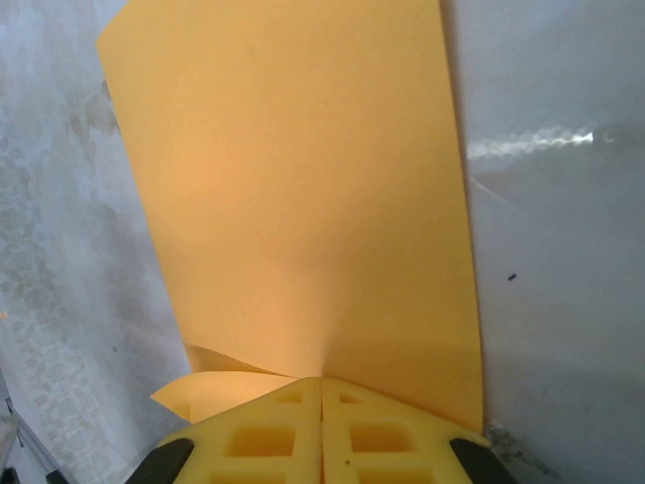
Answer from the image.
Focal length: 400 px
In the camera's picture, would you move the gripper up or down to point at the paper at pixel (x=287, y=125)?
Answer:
Up
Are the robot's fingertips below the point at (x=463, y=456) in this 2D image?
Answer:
No
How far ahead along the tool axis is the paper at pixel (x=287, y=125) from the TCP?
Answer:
1.5 centimeters
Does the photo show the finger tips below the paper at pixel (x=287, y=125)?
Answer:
Yes
